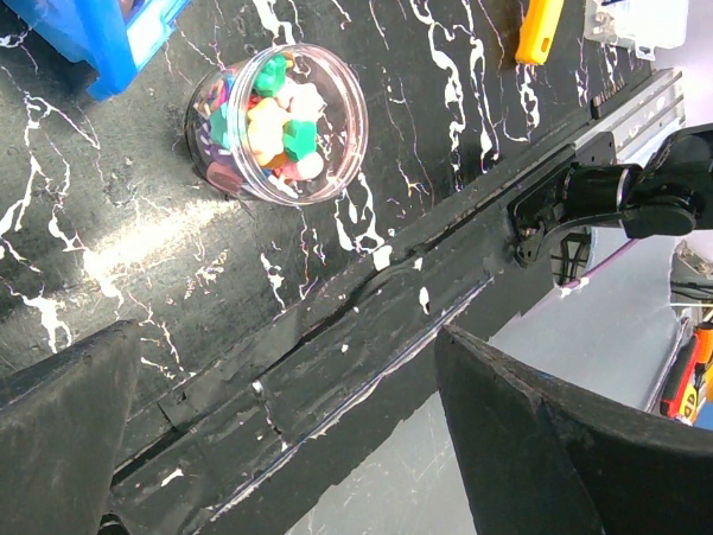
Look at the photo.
Operator: does the point at (585, 88) sit closer to the lens than the point at (687, 104) does
True or false?
Robot: True.
Operator: Depth of the point at (459, 23) from the viewer?
Robot: ~427 mm.
Operator: How far does the camera sit from the point at (519, 64)?
Robot: ~487 mm.
Operator: distance camera the point at (527, 25)
Robot: ~468 mm.
